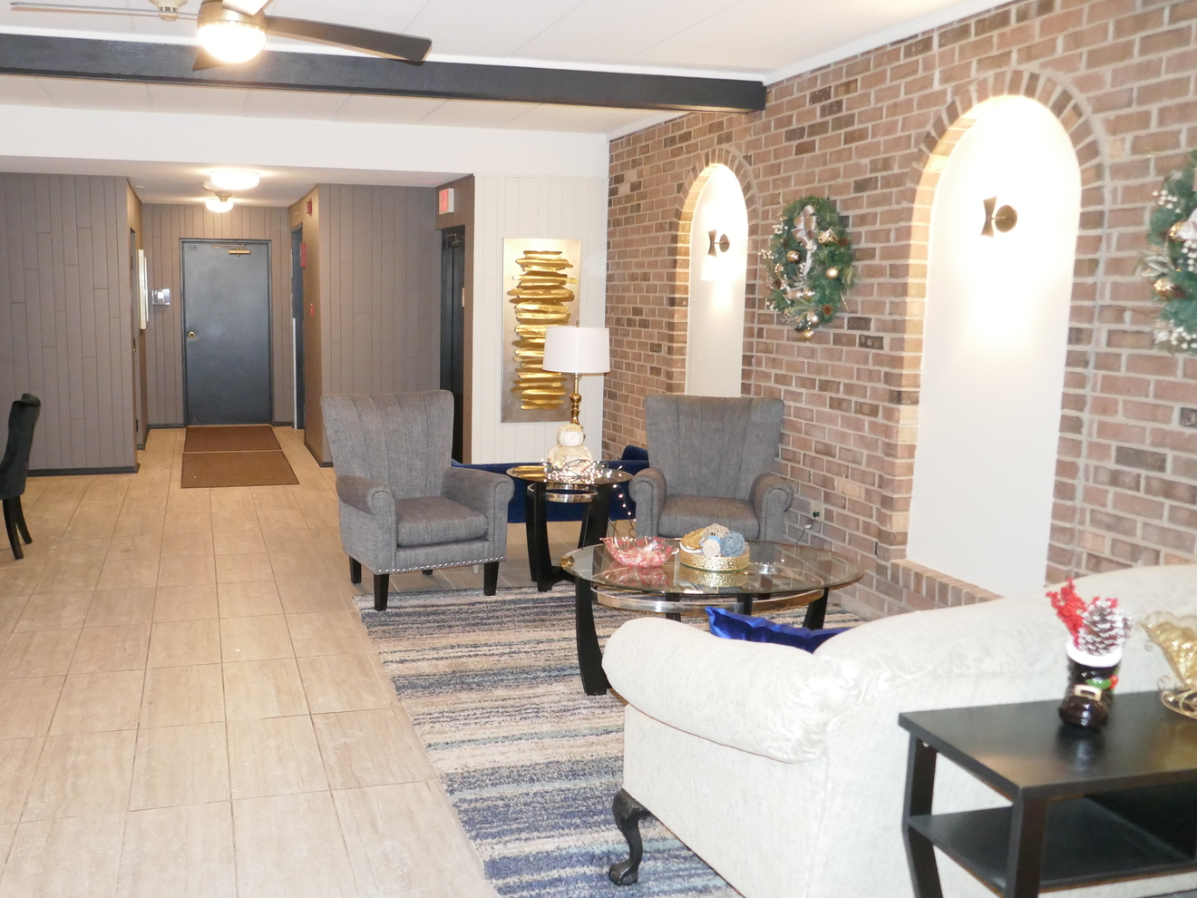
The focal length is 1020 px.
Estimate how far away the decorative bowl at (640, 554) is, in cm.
425.8
